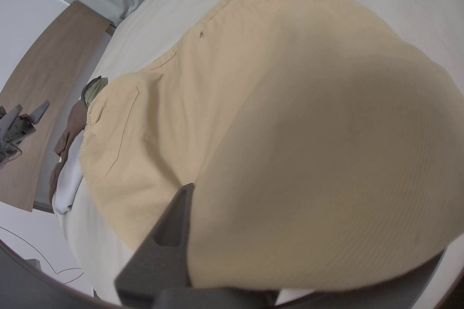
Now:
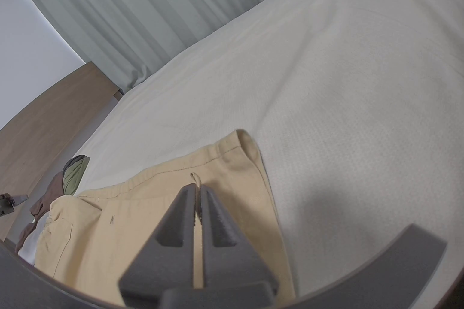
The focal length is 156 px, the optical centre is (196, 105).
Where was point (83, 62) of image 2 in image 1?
[68, 3]
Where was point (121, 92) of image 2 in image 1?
[113, 25]
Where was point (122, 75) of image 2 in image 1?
[112, 7]
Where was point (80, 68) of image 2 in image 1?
[66, 10]
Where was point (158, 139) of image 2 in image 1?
[201, 9]
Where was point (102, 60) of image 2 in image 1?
out of view
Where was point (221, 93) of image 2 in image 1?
out of view
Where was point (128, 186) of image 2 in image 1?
[198, 26]
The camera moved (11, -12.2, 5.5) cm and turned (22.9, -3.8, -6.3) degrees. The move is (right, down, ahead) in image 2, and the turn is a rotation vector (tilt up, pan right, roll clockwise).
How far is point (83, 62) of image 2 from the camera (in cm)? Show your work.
Match in image 1: (68, 3)
Lens distortion: too large to triangulate
Depth by eye: about 123.6 cm
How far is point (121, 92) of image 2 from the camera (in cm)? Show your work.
Match in image 1: (113, 25)
Lens distortion: too large to triangulate
Depth by eye: about 139.2 cm
